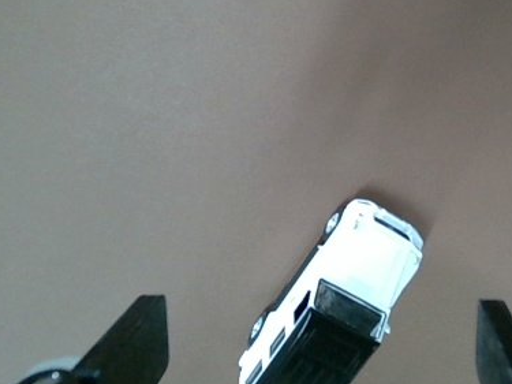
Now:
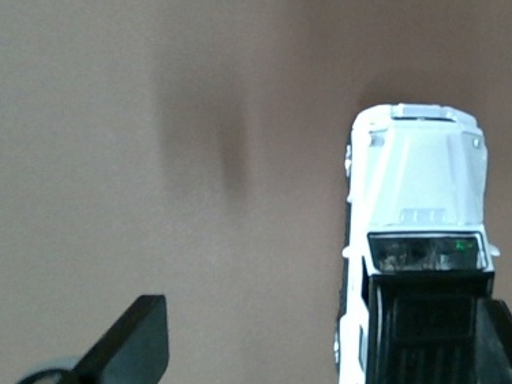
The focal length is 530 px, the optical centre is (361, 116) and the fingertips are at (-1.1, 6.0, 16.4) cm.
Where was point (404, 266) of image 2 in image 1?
[331, 311]
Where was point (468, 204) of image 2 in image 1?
[389, 294]
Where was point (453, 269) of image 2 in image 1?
[358, 329]
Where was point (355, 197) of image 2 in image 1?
[324, 250]
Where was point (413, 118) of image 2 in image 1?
[386, 224]
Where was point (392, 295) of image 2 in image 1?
[314, 325]
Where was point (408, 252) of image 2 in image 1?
[337, 303]
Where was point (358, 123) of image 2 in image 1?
[351, 206]
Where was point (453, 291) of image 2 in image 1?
[351, 342]
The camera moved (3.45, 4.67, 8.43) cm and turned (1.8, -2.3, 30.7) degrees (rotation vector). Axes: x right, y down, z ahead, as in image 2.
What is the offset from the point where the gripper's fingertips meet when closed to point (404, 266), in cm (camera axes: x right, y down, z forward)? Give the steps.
Same point in image 1: (331, 311)
Lens distortion: small
Corrected for the turn = (331, 311) rotated by (-1.8, 2.3, -30.7) degrees = (461, 312)
Disparity in x = 461 − 404 = 57 px
Pixels from centre = 461 − 361 = 100 px
Depth = (focal length × move right − pixels from centre × move ahead) / disparity = (530 × 3.45 − 100 × 8.43) / 57 = (1828.5 − 843) / 57 = 985.5 / 57 = 17.3 cm
Right of the camera = (x − centre x) × depth / focal length = (404 − 361) × 17.3 / 530 = 1.4 cm
Down from the camera = (y − centre y) × depth / focal length = (266 − 116) × 17.3 / 530 = 4.9 cm
Offset = (right, down, depth) − fingertips = (1.4, 4.9, 17.3) − (-1.1, 6.0, 16.4) = (2.5, -1.1, 0.9) cm
Would closing now pinch that exact spot? maybe
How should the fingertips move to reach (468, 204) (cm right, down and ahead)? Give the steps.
Same point in image 1: (389, 294)
Lens distortion: small
Corrected for the turn = (389, 294) rotated by (-1.8, 2.3, -30.7) degrees = (503, 267)
Disparity in y = 267 − 204 = 63 px
Pixels from centre = 267 − 116 = 151 px
Depth = (focal length × move down − pixels from centre × move ahead) / disparity = (530 × 4.67 − 151 × 8.43) / 63 = (2475.1 − 1272.93) / 63 = 1202.17 / 63 = 19.1 cm
Right of the camera = (x − centre x) × depth / focal length = (468 − 361) × 19.1 / 530 = 3.9 cm
Down from the camera = (y − centre y) × depth / focal length = (204 − 116) × 19.1 / 530 = 3.2 cm
Offset = (right, down, depth) − fingertips = (3.9, 3.2, 19.1) − (-1.1, 6.0, 16.4) = (5.0, -2.8, 2.7) cm
Would closing now pinch that exact spot? no
